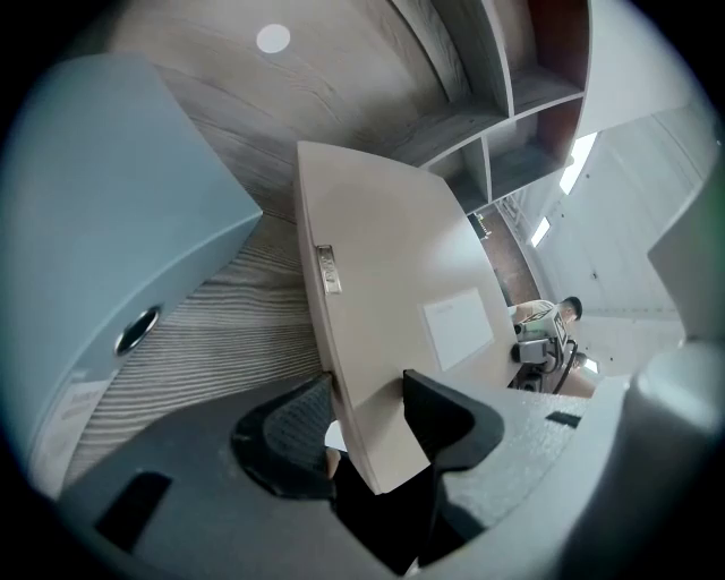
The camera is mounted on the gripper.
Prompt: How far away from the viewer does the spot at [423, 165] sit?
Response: 26.2 centimetres.

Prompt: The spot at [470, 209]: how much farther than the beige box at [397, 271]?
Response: 32.3 centimetres.

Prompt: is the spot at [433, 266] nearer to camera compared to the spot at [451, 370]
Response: No.

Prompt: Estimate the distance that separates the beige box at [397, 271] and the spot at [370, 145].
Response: 37.8 centimetres.

